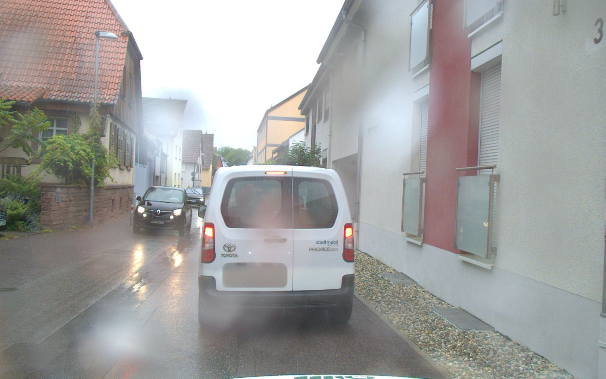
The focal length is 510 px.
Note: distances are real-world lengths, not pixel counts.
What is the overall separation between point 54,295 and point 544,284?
6242mm

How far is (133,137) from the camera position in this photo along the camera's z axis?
85.8ft

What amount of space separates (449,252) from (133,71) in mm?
21046

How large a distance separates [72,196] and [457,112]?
523 inches

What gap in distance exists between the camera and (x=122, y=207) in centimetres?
2347

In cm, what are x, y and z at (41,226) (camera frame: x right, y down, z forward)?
(-787, 113, 1508)

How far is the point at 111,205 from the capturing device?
20.3m

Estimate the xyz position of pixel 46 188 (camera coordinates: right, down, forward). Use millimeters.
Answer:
(-7757, 45, 15137)

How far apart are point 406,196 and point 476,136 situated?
8.98 feet

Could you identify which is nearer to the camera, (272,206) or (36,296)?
(272,206)

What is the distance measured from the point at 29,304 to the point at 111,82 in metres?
14.4

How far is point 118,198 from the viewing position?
874 inches

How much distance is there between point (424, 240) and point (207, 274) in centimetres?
449

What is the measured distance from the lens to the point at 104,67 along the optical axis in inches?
782

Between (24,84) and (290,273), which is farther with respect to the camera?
(24,84)

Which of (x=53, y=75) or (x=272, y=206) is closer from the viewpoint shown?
(x=272, y=206)

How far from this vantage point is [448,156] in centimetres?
770

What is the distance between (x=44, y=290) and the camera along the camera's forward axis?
7420mm

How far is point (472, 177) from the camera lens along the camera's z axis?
6.60 meters

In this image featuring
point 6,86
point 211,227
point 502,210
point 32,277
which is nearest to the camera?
point 211,227

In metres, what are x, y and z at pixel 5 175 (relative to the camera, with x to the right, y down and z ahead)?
(-10.77, -0.38, 18.13)

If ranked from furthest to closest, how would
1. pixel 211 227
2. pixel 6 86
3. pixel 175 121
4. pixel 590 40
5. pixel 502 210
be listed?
pixel 175 121, pixel 6 86, pixel 502 210, pixel 211 227, pixel 590 40

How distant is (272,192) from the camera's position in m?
5.48
